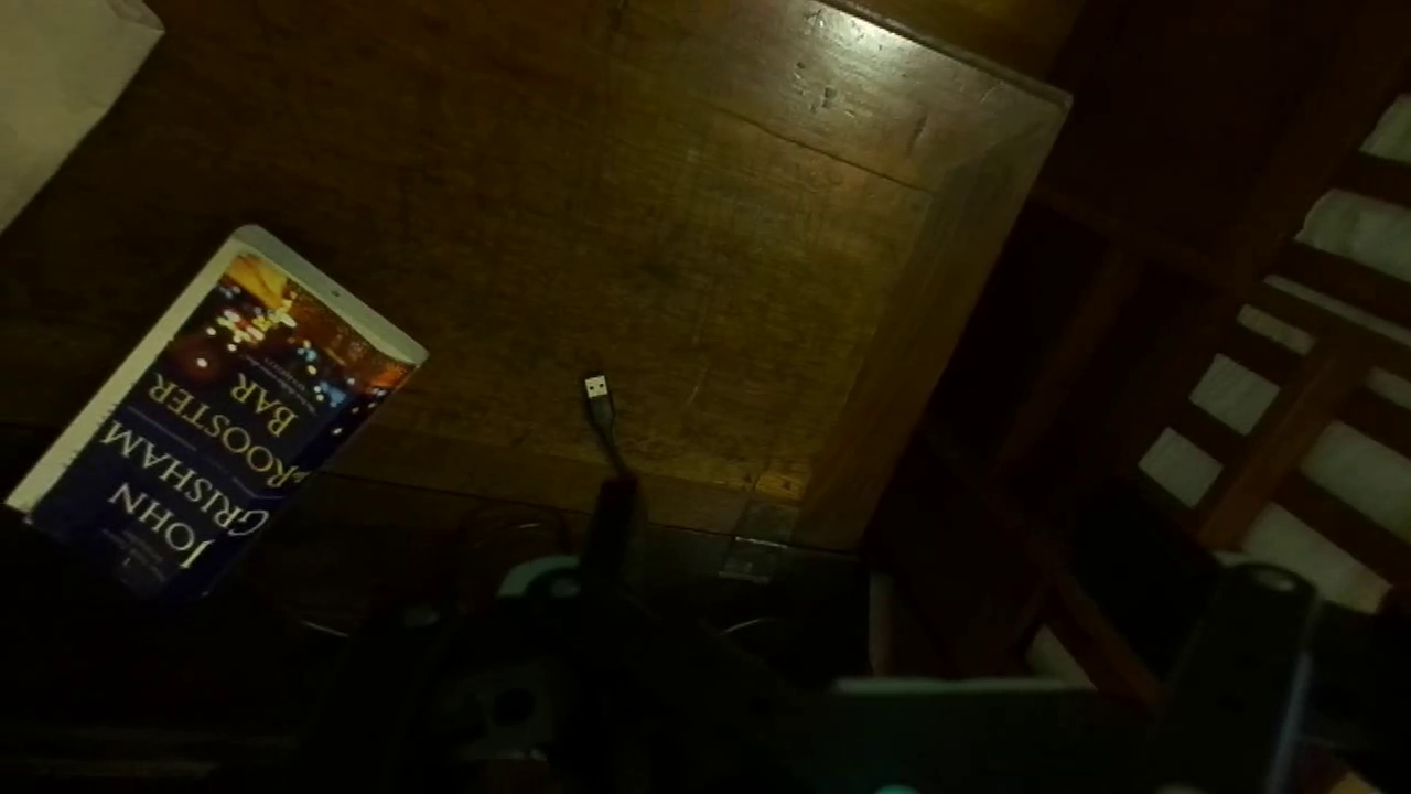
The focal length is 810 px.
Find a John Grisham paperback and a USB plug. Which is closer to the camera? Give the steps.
John Grisham paperback: pixel (219, 430), depth ~ 41.2 cm
USB plug: pixel (598, 389), depth ~ 48.8 cm
Compare the depths: 41.2 < 48.8
Closer: John Grisham paperback
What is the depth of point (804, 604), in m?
0.613
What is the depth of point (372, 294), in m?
0.434
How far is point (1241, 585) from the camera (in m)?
0.114
